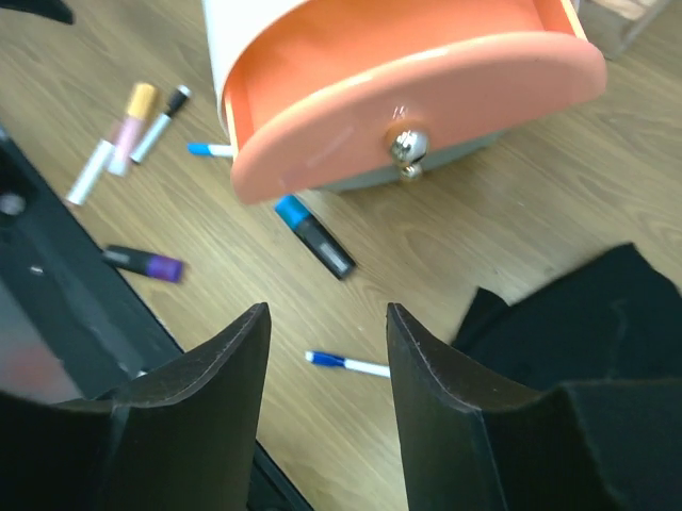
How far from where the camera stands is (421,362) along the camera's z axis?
91 mm

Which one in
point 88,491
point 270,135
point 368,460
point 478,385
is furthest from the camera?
point 368,460

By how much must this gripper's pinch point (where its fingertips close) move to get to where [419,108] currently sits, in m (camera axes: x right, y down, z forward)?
(0.041, -0.089, 0.045)

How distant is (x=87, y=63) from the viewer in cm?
55.3

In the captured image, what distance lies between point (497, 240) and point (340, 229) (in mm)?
154

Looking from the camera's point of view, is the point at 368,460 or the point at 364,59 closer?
the point at 364,59

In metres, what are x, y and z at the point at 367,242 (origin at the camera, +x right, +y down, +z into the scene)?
(0.023, -0.016, 0.424)

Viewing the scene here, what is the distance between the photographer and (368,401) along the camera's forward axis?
1.313 feet

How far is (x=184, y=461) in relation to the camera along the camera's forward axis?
0.07 meters

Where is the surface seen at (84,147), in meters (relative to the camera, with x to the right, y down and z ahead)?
(-0.333, -0.142, 0.532)

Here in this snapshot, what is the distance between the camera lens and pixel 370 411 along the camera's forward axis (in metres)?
0.40

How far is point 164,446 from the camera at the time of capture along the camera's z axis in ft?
0.21

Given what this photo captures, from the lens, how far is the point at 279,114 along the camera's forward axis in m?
0.19

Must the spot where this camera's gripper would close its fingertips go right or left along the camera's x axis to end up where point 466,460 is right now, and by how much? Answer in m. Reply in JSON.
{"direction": "right", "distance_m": 0.023}

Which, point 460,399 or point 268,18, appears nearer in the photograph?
point 460,399

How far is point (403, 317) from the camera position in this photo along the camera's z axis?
0.13 m

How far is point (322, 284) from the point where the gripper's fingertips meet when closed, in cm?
28.0

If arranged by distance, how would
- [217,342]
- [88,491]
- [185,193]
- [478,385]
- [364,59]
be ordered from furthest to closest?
[185,193]
[364,59]
[217,342]
[478,385]
[88,491]

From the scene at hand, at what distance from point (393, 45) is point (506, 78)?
0.210ft

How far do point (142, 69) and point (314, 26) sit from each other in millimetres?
411

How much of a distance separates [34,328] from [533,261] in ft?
1.88

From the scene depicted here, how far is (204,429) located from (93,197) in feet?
1.75

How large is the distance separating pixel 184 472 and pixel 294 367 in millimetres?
361

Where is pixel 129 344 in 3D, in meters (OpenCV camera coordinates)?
(-0.243, 0.098, 0.471)

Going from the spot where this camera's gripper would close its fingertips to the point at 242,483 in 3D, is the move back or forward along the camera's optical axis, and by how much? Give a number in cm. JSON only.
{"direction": "back", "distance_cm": 4.1}

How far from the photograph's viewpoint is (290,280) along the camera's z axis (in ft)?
1.44

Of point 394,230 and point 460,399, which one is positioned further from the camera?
point 394,230
